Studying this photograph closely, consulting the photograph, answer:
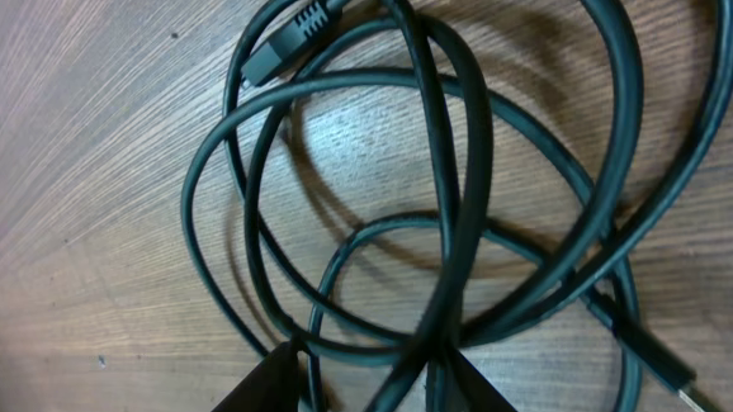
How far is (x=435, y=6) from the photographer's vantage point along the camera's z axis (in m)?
0.129

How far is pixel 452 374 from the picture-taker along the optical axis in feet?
0.250

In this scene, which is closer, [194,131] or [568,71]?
[568,71]

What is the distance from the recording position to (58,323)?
0.408 meters

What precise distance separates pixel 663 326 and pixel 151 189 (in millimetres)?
254

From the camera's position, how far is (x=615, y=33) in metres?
0.085

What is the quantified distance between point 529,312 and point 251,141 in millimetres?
135

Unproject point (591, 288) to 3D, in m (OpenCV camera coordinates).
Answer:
(0.067, 0.025, 0.122)

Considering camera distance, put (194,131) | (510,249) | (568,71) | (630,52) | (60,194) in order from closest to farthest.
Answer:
(630,52) < (568,71) < (510,249) < (194,131) < (60,194)

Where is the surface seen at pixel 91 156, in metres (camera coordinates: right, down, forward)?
(-0.182, -0.033, 0.273)

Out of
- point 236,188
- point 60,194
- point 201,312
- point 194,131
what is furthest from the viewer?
point 60,194

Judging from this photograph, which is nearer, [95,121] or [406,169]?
[406,169]

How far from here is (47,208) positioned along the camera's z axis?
0.338 metres

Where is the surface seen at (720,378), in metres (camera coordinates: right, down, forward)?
(0.101, 0.049, 0.115)

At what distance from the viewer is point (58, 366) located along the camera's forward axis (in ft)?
1.473

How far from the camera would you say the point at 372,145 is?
0.155 metres

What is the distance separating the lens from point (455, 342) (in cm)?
9.6

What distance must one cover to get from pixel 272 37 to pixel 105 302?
29.6cm

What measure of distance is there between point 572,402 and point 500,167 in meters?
0.086

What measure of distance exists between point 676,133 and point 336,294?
0.138 metres

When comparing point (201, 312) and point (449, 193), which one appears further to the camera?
point (201, 312)

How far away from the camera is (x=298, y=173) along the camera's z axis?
0.178 metres

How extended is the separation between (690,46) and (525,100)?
4.0cm
